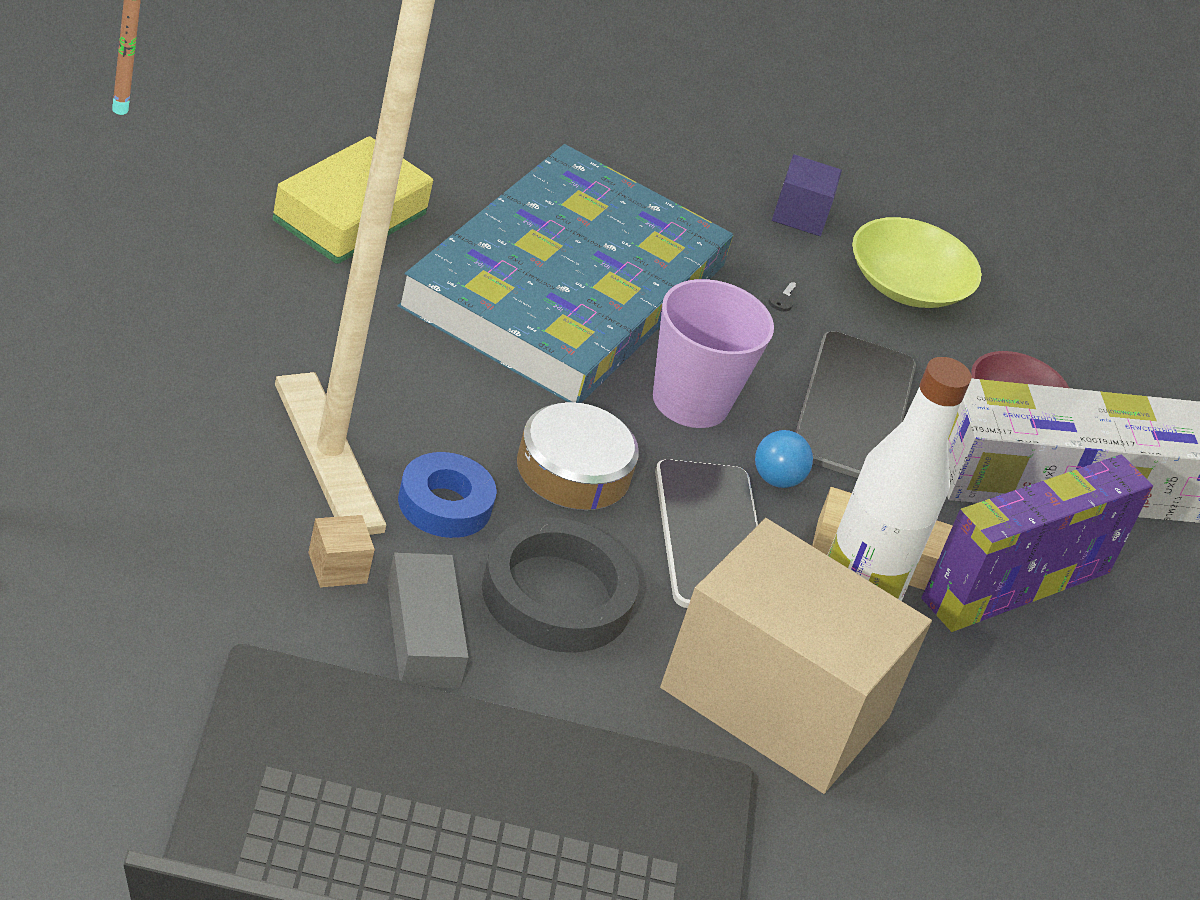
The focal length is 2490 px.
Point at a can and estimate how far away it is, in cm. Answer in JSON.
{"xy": [577, 456], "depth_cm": 178.1}
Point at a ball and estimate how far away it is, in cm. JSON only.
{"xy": [784, 459], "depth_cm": 182.8}
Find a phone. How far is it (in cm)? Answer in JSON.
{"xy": [853, 400], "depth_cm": 193.9}
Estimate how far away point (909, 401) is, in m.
1.967
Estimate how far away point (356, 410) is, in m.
1.818
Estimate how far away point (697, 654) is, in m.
1.643
